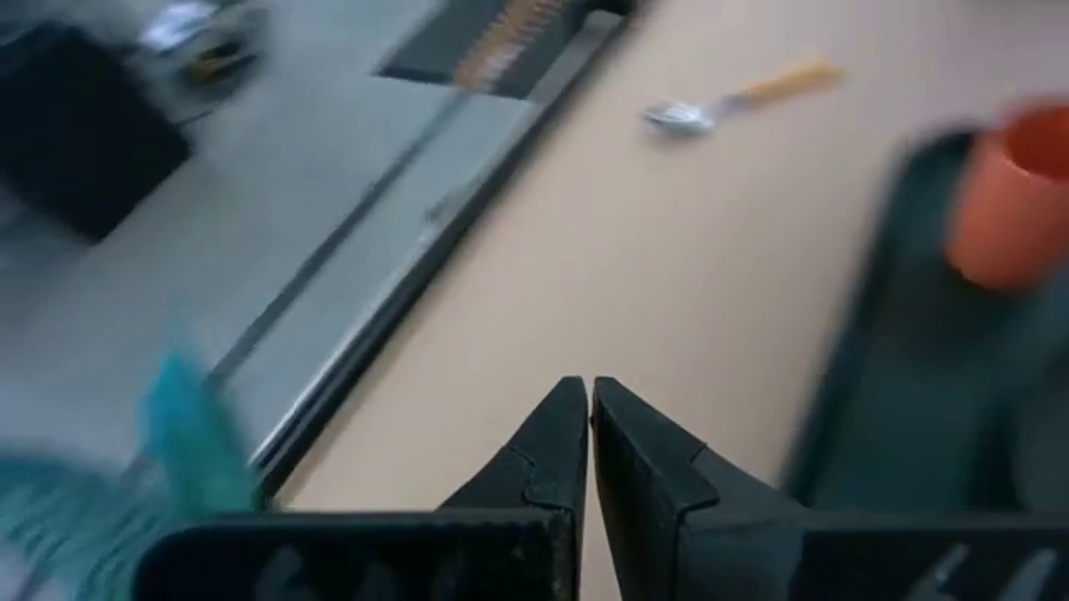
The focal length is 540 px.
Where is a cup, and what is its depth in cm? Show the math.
Pixel: (1008, 236)
Endpoints: (1007, 122), (1007, 291)
Apparent size = 291 - 122 = 169 px
Real size: about 10.5 cm
Distance = focal length * real size / apparent size = 540 * 10.5 / 169 = 33.6 cm
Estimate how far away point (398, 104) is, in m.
2.29
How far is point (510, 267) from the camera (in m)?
0.45
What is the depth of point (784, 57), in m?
0.51
